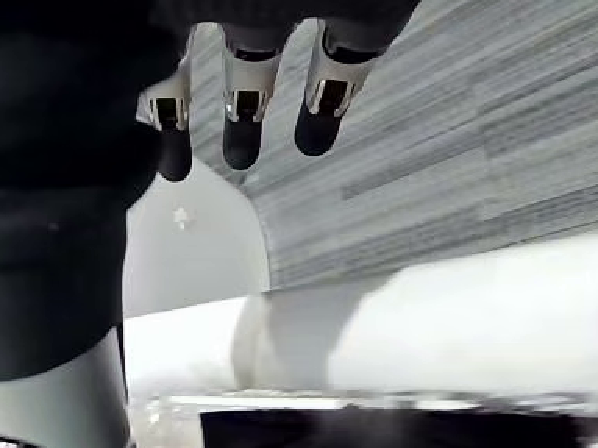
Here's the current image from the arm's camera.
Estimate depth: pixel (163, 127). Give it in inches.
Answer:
The distance between the lens and pixel (163, 127) is 5.8 inches.
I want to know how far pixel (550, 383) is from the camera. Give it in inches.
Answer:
The distance between the camera and pixel (550, 383) comes out to 4.1 inches.
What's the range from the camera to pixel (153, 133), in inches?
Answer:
The estimated depth of pixel (153, 133) from the camera is 2.4 inches.
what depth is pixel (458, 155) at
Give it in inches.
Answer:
Pixel (458, 155) appears at a camera distance of 27.1 inches.
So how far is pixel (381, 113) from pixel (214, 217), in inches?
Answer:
Pixel (381, 113) and pixel (214, 217) sit about 12.3 inches from each other.
